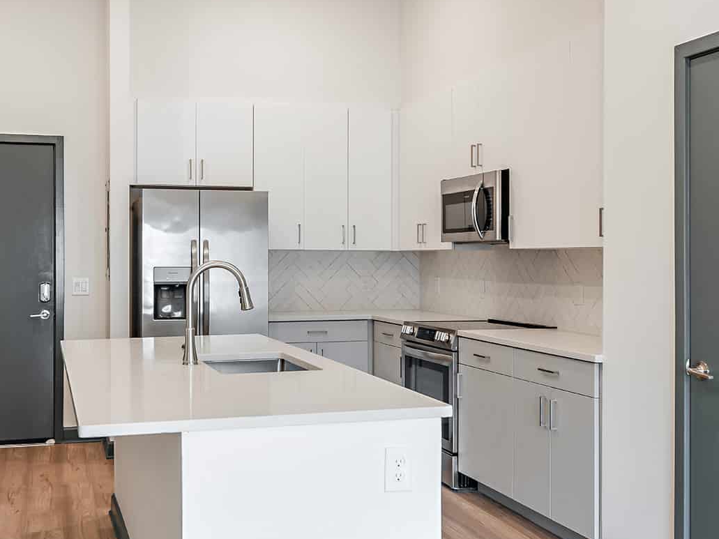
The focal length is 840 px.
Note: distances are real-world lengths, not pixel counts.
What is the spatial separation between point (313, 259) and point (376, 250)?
1.46 feet

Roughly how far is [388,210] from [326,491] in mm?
3745

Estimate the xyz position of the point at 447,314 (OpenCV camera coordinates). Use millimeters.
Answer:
(566, 297, 5571)

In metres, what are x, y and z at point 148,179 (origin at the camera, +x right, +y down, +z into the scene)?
(-1.35, -0.57, 5.21)

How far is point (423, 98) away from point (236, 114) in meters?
1.22

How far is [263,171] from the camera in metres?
5.46

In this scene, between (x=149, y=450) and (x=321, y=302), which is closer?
(x=149, y=450)

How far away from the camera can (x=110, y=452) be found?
5.09 metres

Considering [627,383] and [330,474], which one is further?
[627,383]

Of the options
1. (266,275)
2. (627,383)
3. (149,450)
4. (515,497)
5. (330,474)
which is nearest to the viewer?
(330,474)

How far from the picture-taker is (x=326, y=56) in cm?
580

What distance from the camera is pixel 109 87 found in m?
5.14

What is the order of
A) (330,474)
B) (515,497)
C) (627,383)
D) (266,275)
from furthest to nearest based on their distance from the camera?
(266,275) > (515,497) > (627,383) > (330,474)

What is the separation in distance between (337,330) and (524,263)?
1.26m

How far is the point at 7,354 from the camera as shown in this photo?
208 inches

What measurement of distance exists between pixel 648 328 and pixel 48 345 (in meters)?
3.86

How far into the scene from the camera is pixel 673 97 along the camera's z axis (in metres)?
2.99

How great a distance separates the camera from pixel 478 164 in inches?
184

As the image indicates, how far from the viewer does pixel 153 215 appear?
4761mm

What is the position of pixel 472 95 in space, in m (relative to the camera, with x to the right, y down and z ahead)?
(0.62, -0.97, 4.72)

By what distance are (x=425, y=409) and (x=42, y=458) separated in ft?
12.1

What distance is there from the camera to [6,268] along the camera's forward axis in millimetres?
5298
